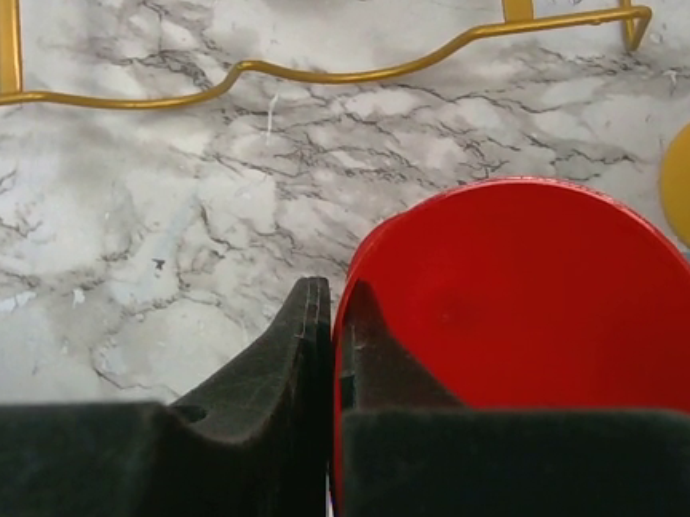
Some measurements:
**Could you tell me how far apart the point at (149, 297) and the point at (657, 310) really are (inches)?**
About 10.1 inches, straight-line.

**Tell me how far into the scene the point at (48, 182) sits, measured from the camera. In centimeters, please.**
Looks like 33.2 centimeters.

